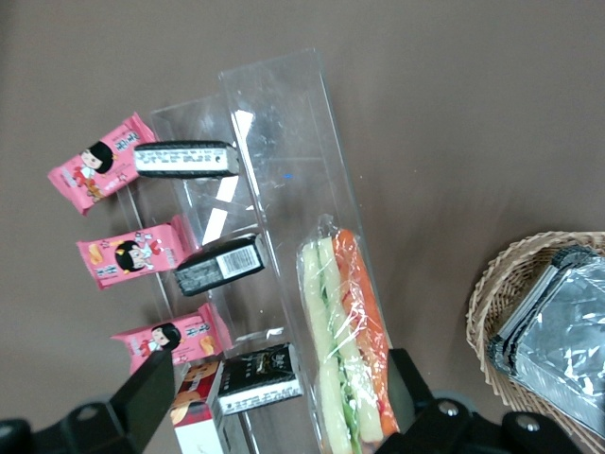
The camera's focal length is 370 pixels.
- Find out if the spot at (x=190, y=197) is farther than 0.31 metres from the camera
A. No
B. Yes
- B
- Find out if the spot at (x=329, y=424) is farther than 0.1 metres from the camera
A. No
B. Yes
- B
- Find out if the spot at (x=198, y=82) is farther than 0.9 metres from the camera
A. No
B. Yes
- A
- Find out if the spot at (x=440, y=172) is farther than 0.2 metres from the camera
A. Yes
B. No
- A
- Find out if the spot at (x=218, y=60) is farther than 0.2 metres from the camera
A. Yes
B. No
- A
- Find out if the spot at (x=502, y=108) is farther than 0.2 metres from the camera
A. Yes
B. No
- A
